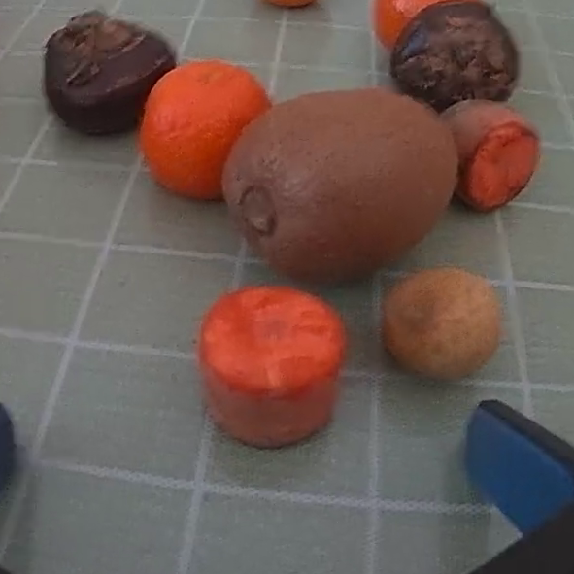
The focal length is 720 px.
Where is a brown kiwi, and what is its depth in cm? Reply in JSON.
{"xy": [337, 183], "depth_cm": 15.6}
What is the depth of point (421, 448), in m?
0.151
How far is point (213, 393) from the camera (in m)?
0.146
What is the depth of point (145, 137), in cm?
20.0
